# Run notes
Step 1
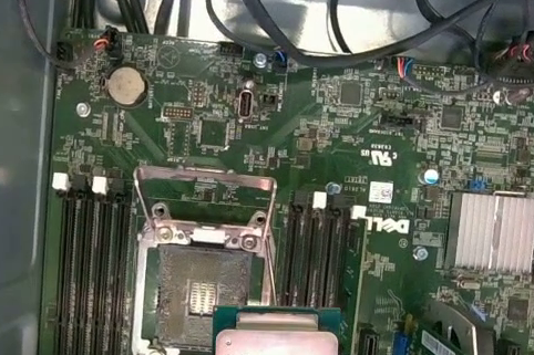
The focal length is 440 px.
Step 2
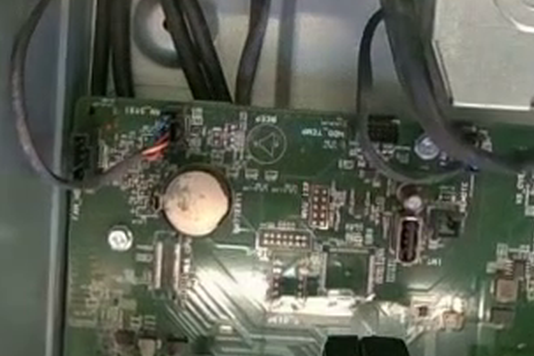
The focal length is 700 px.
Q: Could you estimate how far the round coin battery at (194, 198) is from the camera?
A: 8.5 in
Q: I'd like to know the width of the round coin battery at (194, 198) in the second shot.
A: 0.8 in
